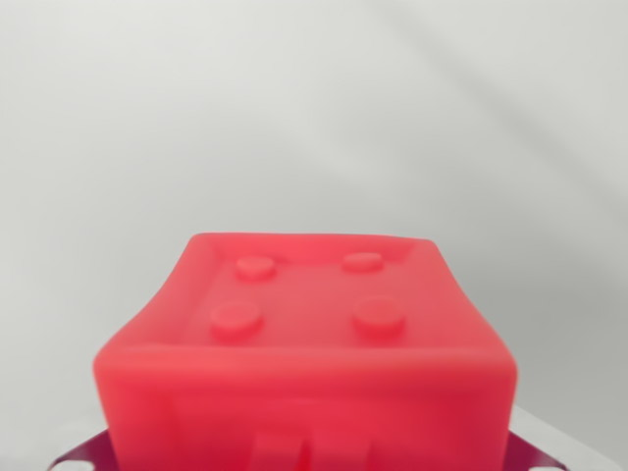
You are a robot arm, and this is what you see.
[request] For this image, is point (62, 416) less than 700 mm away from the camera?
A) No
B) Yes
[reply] B)
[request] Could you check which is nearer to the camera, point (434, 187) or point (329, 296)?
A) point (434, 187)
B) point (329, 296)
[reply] B)
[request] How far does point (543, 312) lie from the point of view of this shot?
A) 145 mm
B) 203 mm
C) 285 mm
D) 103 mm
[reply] C)
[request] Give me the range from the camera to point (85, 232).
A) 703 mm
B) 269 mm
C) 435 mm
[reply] B)
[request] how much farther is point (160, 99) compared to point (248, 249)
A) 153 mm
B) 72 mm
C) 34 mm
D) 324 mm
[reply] A)
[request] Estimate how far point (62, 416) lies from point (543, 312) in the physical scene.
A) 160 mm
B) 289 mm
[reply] B)
